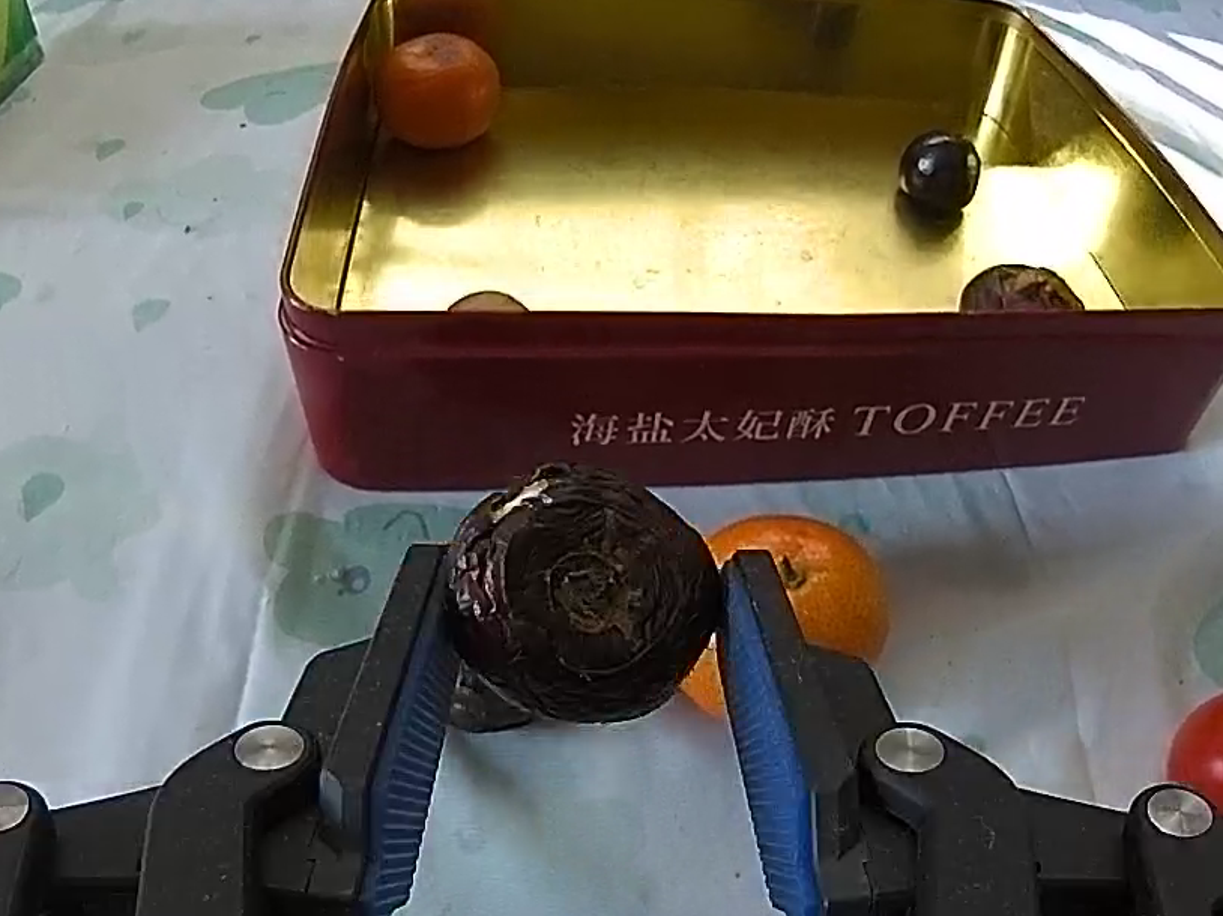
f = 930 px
Was the camera aimed too far right to have the large orange at (834,578) centred?
no
If the image centre were the origin and the x-axis pointed left, would the large orange at (834,578)'s x value be positive or negative?
negative
